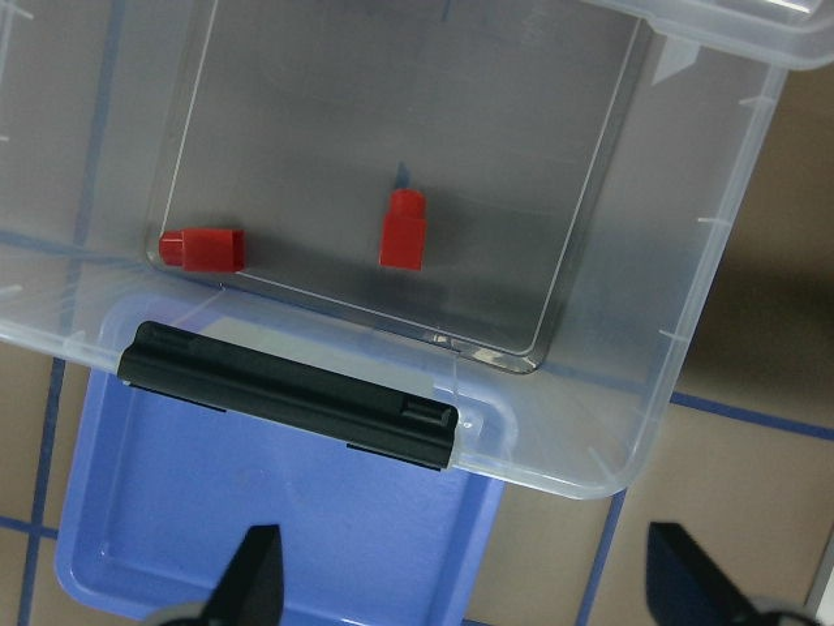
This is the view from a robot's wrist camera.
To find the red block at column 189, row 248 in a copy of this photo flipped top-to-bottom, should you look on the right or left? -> left
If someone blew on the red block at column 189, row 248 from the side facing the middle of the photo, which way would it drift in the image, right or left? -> left
